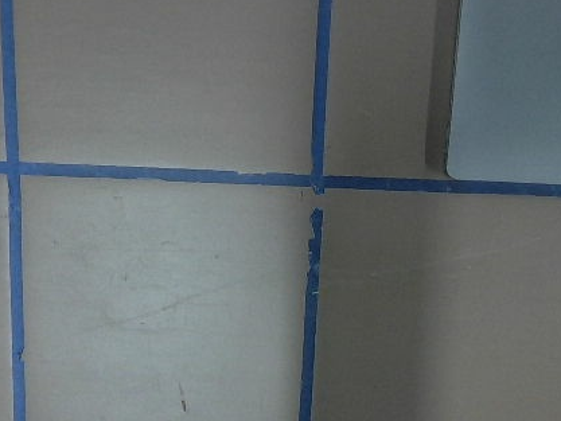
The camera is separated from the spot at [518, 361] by 20.7 in.
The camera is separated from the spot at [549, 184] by 19.8 in.
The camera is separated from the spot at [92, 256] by 19.9 in.
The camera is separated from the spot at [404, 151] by 19.6 in.
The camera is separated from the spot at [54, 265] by 19.9 in.
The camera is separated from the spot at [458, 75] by 19.0 in.
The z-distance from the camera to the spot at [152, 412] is 20.7 in.
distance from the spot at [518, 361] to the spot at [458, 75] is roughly 9.5 in
